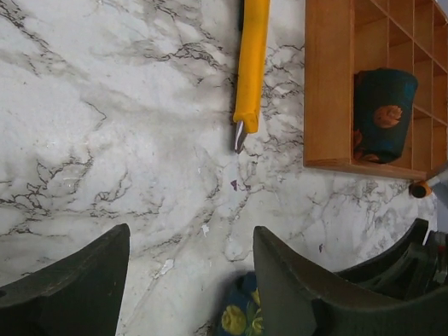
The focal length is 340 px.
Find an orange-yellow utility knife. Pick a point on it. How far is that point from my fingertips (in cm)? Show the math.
Where the fingertips would meet: at (190, 233), depth ≈ 14.9 cm
Orange-yellow utility knife: at (257, 42), depth ≈ 26.0 cm
Ahead = object depth - fingertip depth = 26.0 - 14.9 = 11.1 cm
Right of the fingertips ≈ 4.7 cm
Down from the fingertips ≈ -13.5 cm
Total distance = √(ahead² + right² + down²) = √(11.1² + 4.7² + (-13.5)²) = 18.1 cm
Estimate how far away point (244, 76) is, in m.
0.258
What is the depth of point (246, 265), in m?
0.283
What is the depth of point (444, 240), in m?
0.254
